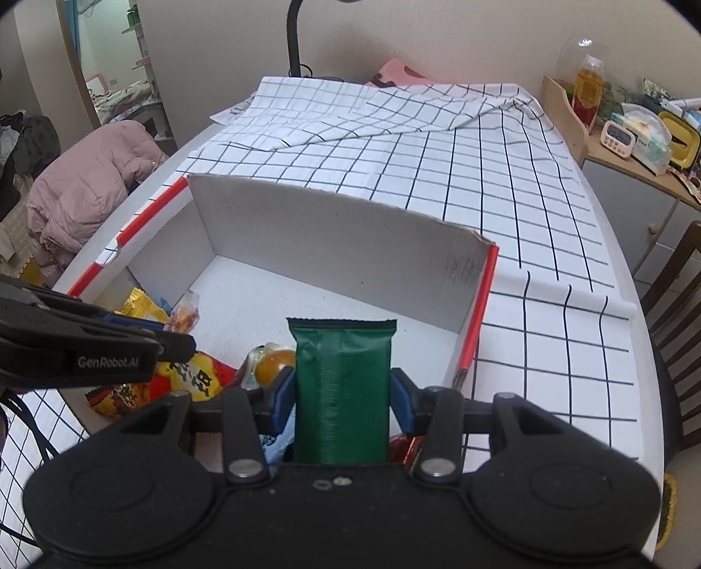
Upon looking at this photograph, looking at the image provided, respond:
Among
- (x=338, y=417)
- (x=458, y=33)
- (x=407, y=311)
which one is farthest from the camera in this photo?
(x=458, y=33)

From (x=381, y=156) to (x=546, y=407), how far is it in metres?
0.417

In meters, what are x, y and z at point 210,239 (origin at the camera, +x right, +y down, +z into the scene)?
(-0.146, -0.065, 0.337)

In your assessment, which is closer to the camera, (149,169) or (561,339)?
(561,339)

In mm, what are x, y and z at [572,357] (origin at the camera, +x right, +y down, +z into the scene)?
(216, 56, 248)

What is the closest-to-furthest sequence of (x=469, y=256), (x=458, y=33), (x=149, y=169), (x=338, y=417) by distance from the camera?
(x=338, y=417)
(x=469, y=256)
(x=458, y=33)
(x=149, y=169)

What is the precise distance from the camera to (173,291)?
307 millimetres

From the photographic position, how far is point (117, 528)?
0.033m

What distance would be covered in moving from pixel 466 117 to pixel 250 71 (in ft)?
2.274

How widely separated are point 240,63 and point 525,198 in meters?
0.912

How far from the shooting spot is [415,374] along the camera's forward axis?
0.837 feet

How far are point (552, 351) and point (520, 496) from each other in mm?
267

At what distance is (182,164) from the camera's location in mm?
508

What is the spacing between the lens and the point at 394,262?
249 millimetres

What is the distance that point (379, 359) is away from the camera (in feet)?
0.450

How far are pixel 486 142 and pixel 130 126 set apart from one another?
1.032 m

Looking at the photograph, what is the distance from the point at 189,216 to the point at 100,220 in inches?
27.08

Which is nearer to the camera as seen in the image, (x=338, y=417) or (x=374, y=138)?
(x=338, y=417)

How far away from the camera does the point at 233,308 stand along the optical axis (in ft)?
1.014

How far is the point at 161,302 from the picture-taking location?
11.56 inches

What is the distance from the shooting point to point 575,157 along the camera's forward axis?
1.558 ft

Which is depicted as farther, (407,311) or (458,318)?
(407,311)

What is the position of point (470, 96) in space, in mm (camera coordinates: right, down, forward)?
(275, -436, 566)
